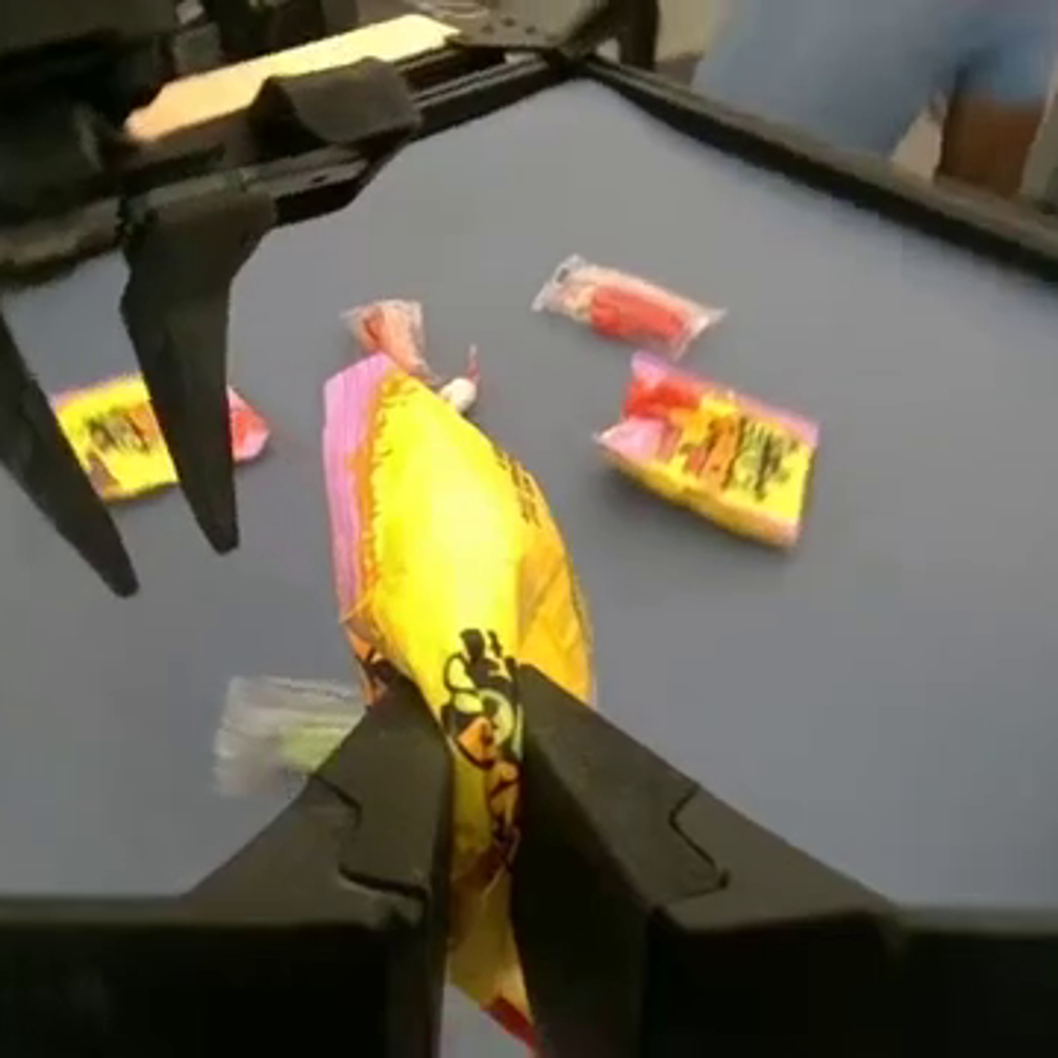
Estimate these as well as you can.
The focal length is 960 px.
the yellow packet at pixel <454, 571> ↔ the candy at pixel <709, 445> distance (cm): 26.2
